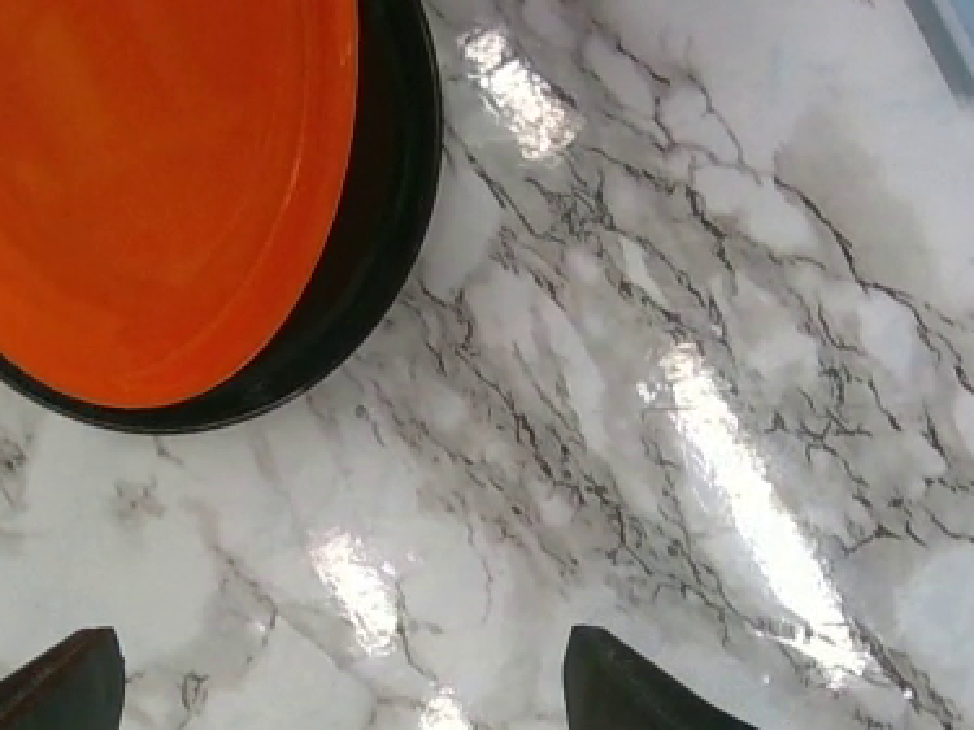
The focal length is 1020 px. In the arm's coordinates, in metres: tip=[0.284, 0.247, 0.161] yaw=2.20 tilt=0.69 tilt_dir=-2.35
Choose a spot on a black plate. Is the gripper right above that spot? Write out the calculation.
Black plate: at (383, 219)
Going straight down, the gripper lands at: (425, 488)
Gap right in the image ≈ -0.008 m
Gap up in the image ≈ 0.072 m
Image right, in the arm's axes = (cos(yaw), sin(yaw)) = (cos(2.20), sin(2.20)) = (-0.589, 0.808)
Image up, in the arm's axes = (-sin(yaw), cos(yaw)) = (-0.808, -0.589)
Move = gap right * image right + gap up * image up = -0.008 * (-0.589, 0.808) + 0.072 * (-0.808, -0.589) = (-0.053, -0.049) m
Target = tip + move = (0.284, 0.247) + (-0.053, -0.049) = (0.231, 0.198) m
Length of the move = sqrt((-0.053)^2 + (-0.049)^2) = 0.072 m
Lined up (within 0.02 m)? 0.072 >= 0.02, so no
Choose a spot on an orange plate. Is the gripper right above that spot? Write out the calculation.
Orange plate: at (99, 81)
Going straight down, the gripper lands at: (425, 488)
Gap right in the image ≈ -0.065 m
Gap up in the image ≈ 0.098 m
Image right, in the arm's axes = (cos(yaw), sin(yaw)) = (cos(2.20), sin(2.20)) = (-0.589, 0.808)
Image up, in the arm's axes = (-sin(yaw), cos(yaw)) = (-0.808, -0.589)
Move = gap right * image right + gap up * image up = -0.065 * (-0.589, 0.808) + 0.098 * (-0.808, -0.589) = (-0.041, -0.110) m
Target = tip + move = (0.284, 0.247) + (-0.041, -0.110) = (0.243, 0.137) m
Length of the move = sqrt((-0.041)^2 + (-0.110)^2) = 0.117 m
Lined up (within 0.02 m)? 0.117 >= 0.02, so no
